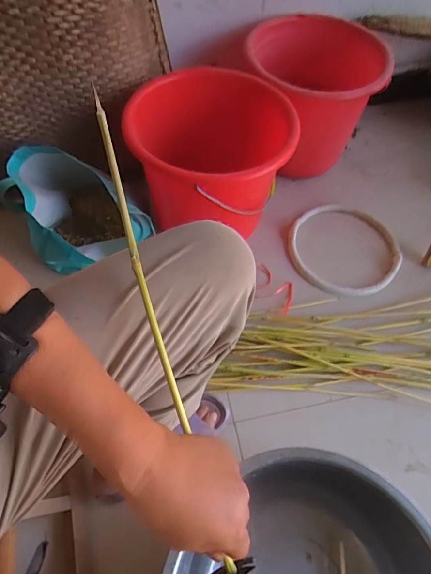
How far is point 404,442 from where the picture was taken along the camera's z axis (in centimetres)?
71.2

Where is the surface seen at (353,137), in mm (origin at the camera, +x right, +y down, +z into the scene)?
(421, -455, 1179)

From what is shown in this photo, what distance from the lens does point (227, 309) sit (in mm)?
394

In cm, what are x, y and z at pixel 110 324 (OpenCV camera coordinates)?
(-9.5, 3.4, 34.9)

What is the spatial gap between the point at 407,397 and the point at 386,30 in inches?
37.95

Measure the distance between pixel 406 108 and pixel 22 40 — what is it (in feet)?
3.849

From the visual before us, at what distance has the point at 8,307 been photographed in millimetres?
251

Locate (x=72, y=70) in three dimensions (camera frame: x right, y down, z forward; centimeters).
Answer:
(-28.8, -43.6, 77.8)

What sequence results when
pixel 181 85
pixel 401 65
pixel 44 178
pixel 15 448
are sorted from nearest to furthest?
pixel 15 448 → pixel 181 85 → pixel 44 178 → pixel 401 65

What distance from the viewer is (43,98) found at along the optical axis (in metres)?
0.797

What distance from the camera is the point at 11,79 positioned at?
2.482 ft

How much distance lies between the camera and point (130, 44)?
0.787m

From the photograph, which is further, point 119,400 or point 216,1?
point 216,1

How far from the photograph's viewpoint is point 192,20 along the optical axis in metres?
1.003

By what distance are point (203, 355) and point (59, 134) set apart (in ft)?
2.245

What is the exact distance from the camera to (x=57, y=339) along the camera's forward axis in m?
0.262

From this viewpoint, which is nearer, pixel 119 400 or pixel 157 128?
pixel 119 400

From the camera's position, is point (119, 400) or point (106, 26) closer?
point (119, 400)

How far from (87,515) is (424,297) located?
31.66 inches

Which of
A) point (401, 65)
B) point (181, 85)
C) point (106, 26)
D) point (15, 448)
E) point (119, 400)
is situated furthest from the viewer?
point (401, 65)

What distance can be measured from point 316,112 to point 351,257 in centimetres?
33.6

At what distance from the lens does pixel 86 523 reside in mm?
629

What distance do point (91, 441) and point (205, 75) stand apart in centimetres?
78.9
